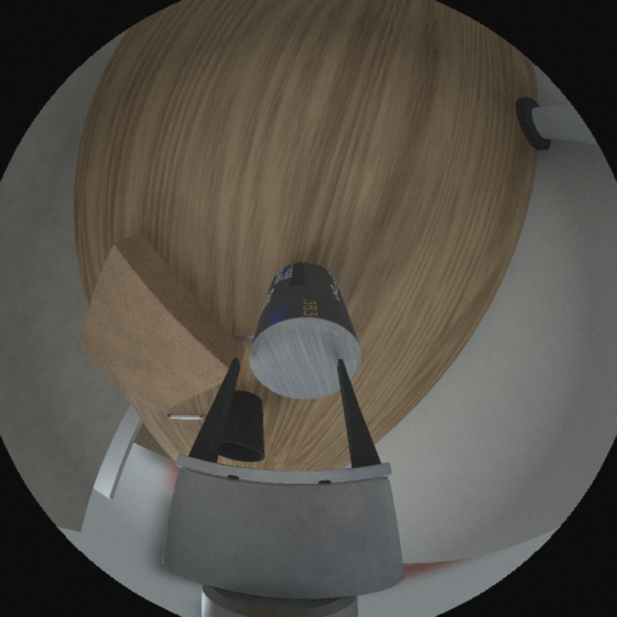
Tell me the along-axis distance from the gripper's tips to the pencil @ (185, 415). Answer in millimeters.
about 91 mm

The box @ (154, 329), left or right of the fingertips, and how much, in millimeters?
left: 156 mm

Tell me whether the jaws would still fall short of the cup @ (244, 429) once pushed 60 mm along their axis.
no

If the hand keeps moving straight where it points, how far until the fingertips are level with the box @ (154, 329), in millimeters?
about 61 mm

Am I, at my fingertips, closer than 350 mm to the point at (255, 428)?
yes

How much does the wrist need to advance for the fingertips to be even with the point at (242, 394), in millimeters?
about 93 mm

